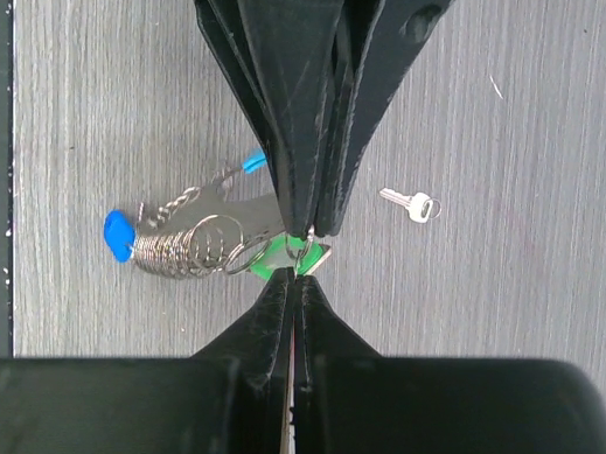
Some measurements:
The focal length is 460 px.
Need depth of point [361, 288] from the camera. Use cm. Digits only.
37.8
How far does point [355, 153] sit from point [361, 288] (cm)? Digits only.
26.9
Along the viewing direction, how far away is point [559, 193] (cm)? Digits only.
44.3
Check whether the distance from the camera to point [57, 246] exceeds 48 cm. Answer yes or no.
No
